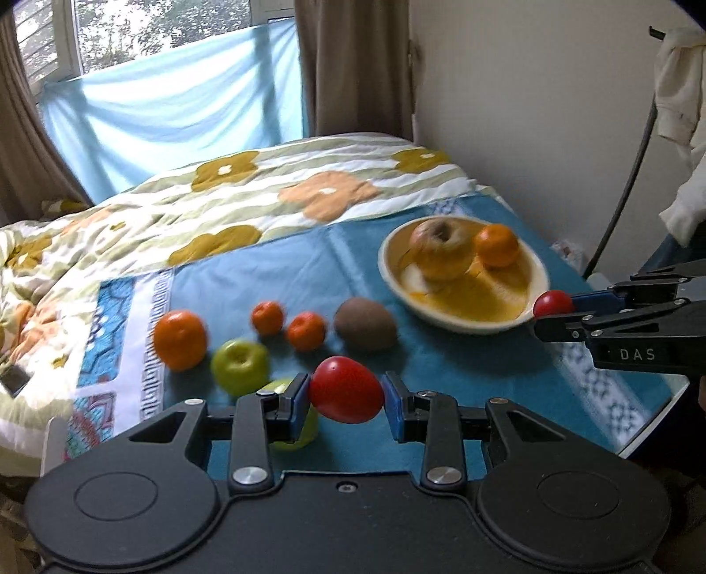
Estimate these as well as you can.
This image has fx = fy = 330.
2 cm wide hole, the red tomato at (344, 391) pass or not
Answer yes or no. No.
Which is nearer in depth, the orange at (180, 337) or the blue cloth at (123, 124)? orange
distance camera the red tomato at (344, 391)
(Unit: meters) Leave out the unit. 0.135
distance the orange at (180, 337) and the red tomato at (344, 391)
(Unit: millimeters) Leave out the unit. 219
